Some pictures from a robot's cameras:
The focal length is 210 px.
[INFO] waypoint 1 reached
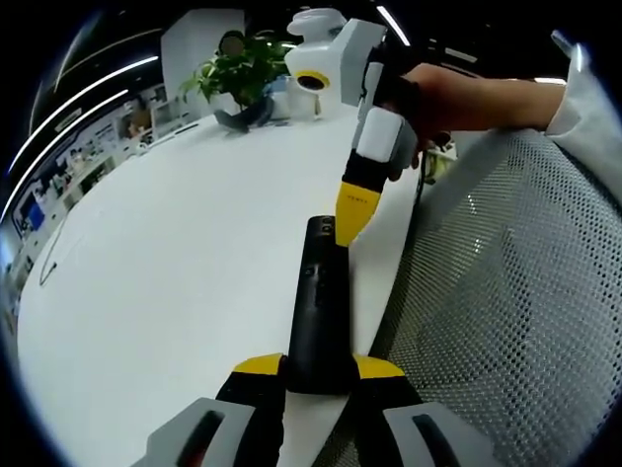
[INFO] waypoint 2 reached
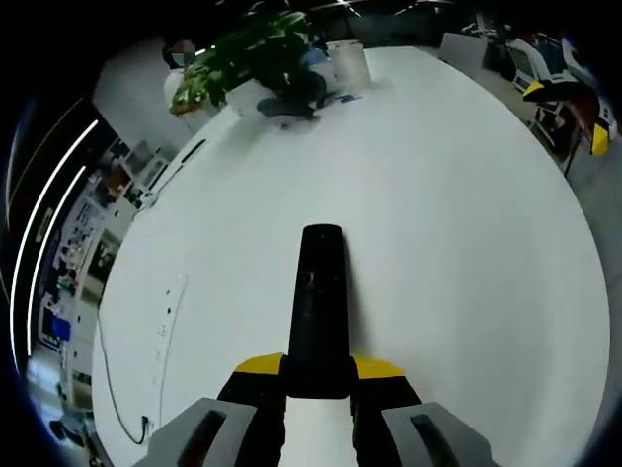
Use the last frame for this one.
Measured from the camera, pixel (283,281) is 208 mm away.
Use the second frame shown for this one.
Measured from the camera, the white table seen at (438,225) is 177 mm away.
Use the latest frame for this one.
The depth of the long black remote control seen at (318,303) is 129 mm.
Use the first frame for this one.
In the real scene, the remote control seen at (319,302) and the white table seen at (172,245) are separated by 188 mm, point to point.
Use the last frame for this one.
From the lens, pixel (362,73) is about 388 mm away.
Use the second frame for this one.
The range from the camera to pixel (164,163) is 1863 mm.
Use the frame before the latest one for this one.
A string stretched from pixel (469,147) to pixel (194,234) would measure 320 mm.
